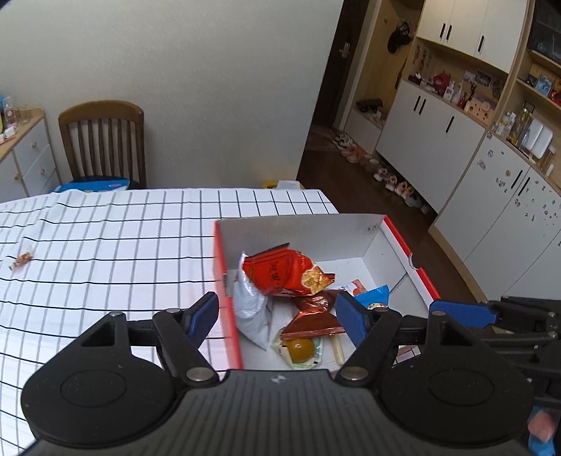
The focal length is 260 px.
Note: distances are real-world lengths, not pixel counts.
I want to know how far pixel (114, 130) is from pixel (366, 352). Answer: Straight line: 1.171 metres.
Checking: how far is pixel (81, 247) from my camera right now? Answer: Around 0.362 metres.
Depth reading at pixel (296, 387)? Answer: It's about 0.053 metres away.
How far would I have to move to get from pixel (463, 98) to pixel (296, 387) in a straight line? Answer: About 2.460 metres apart.
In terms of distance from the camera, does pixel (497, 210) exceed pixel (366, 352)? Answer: Yes
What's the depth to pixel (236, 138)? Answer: It's 1.145 metres away.
